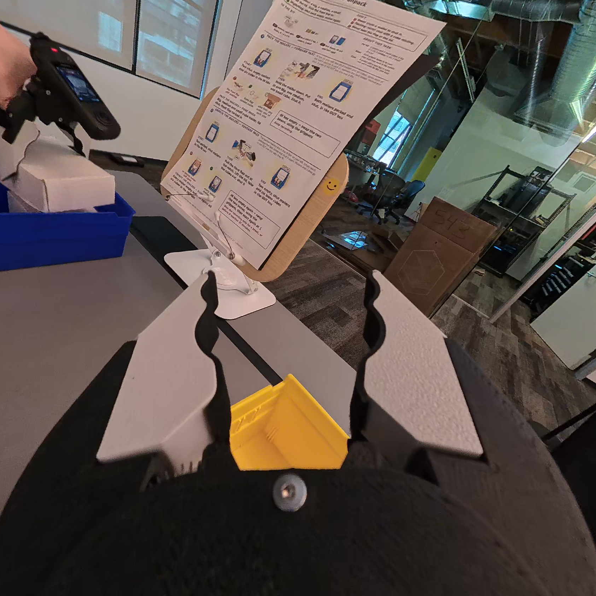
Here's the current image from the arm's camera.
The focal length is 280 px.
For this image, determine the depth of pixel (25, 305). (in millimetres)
Approx. 394 millimetres.

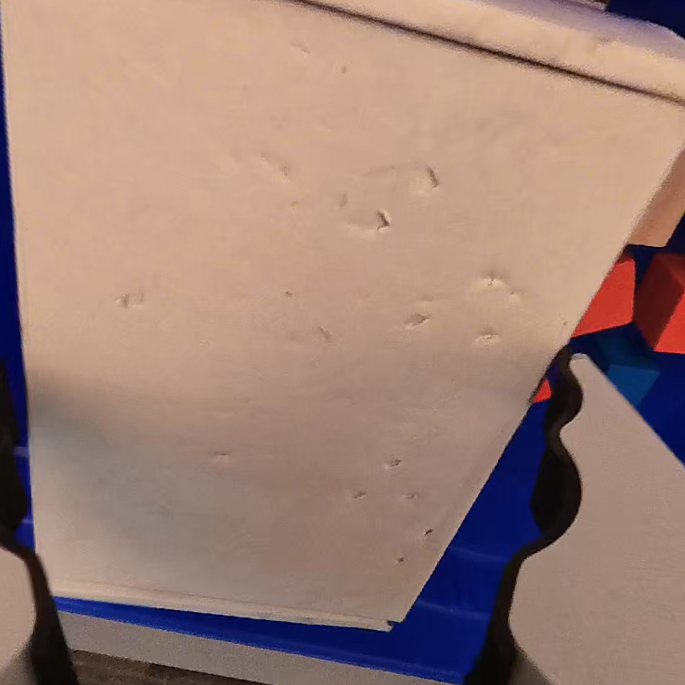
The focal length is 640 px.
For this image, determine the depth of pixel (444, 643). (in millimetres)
Approx. 231 millimetres.

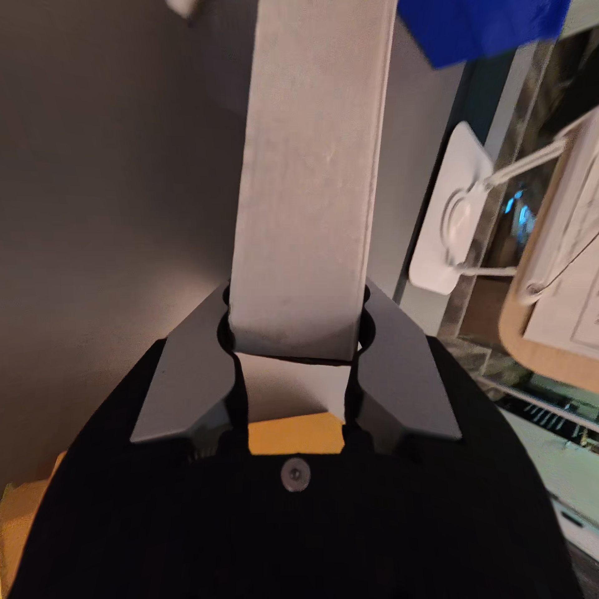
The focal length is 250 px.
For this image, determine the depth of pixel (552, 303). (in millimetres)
Approx. 242 millimetres.

